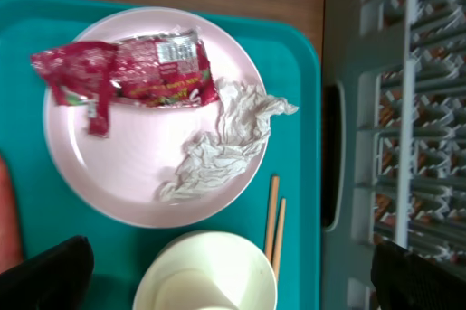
If the carrot were moved slightly leftward in the frame, would it get farther from the white tissue in the image? Answer in JSON.

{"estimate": "yes"}

Trimming the picture strip by strip from its top, does the white tissue survive longer than the carrot? Answer in JSON.

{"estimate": "no"}

Sorting the image centre and the carrot by x ascending, which comes first, the object or the centre? Answer in JSON.

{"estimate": "the object"}

With y growing downward, would a filter keeping objects whose y is greater than the y of the carrot keep the white tissue? Answer in JSON.

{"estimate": "no"}

In a vertically flipped version of this photo, is the pale-pink plate at column 115, row 168 on the right or left? Answer in JSON.

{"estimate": "left"}

From the middle of the image, which direction, left or right, should a sideways sweep go so that it reaches the border having never met the pale-pink plate at column 115, row 168? Answer in JSON.

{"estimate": "right"}

